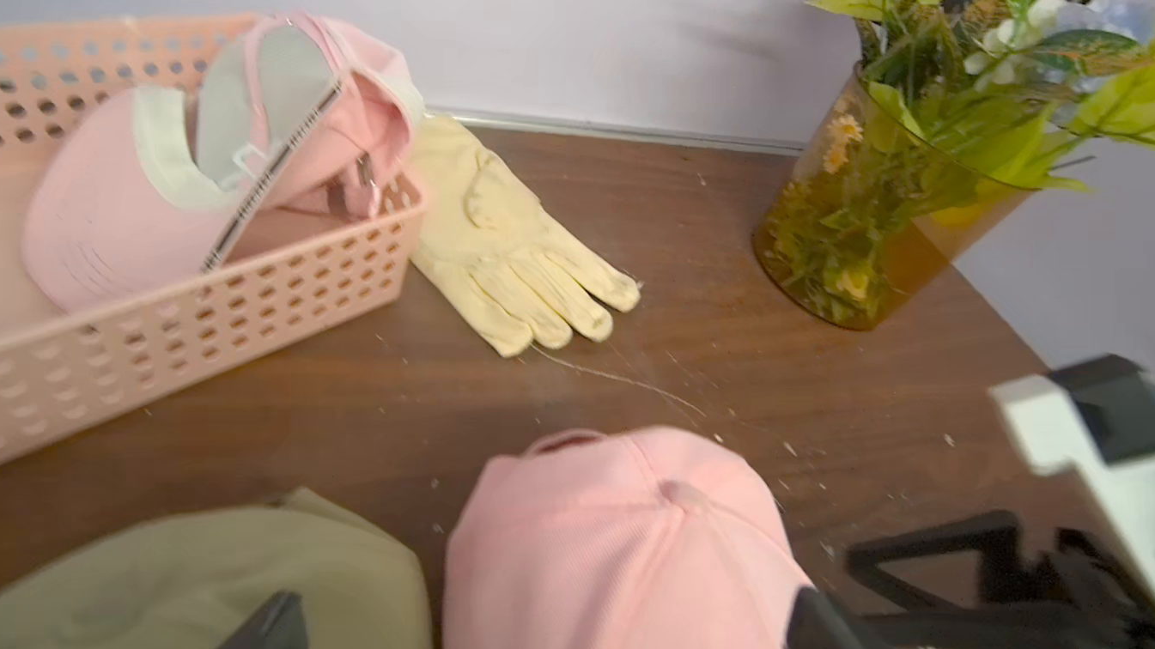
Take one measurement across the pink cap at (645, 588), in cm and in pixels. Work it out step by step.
Actual size ~ 13.0 cm
Endpoints: (445, 588), (800, 588)
Apparent size = 800 - 445 = 355 px
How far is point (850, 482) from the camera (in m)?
0.41
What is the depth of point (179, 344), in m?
0.28
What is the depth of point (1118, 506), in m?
0.21
